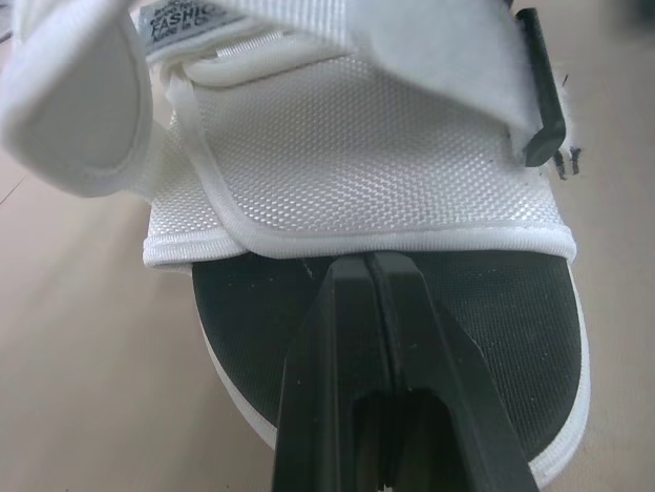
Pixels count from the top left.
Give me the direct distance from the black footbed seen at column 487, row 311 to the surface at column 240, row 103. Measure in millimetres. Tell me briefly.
Straight line: 84 mm.
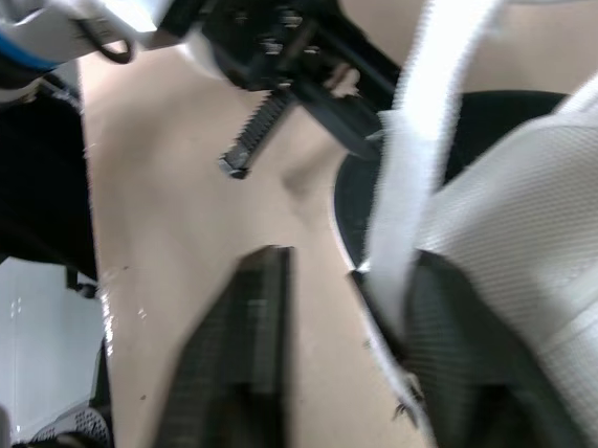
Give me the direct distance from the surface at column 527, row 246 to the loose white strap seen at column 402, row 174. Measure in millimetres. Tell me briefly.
Straight line: 33 mm.
